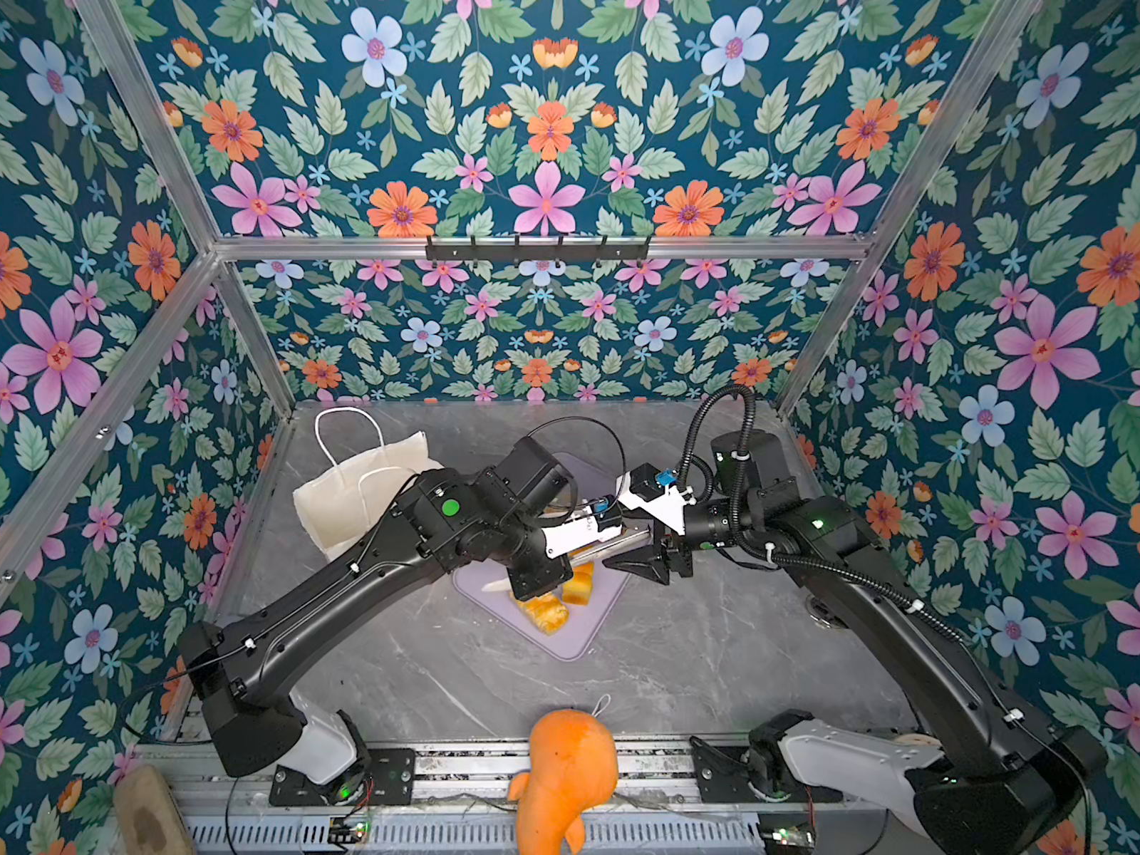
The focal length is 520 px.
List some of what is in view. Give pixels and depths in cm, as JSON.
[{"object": "orange plush whale toy", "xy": [574, 768], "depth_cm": 68.7}]
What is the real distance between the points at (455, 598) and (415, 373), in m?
0.532
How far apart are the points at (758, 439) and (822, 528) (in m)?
0.105
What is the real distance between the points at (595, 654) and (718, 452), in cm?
46.2
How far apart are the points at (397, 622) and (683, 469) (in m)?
0.592
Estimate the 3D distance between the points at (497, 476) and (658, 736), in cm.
56.7
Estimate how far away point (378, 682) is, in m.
0.854
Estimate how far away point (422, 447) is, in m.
0.828
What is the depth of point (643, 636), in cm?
89.1
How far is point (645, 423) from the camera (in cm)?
121.2
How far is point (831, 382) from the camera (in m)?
1.106
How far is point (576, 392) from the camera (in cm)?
124.7
